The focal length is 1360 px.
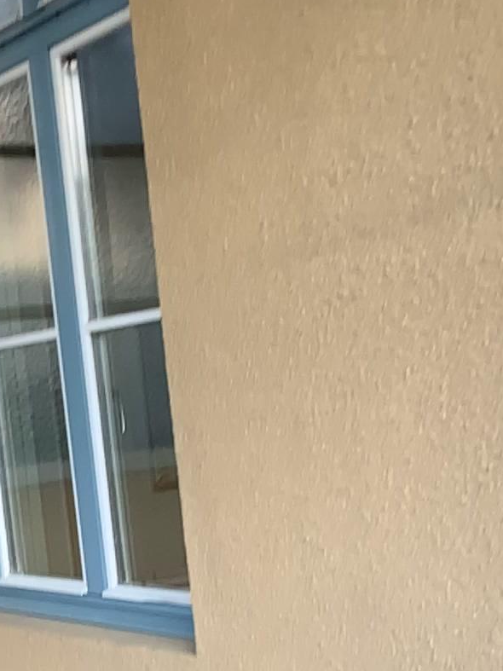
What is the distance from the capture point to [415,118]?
2550mm

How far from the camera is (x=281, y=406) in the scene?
287cm

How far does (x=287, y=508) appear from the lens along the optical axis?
2877 mm

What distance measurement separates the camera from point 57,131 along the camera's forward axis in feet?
12.3

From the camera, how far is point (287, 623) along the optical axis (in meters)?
2.89

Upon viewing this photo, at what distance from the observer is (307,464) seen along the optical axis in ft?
9.27

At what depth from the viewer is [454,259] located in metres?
2.50

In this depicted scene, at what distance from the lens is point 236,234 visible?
2950mm

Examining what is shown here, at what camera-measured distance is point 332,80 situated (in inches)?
107
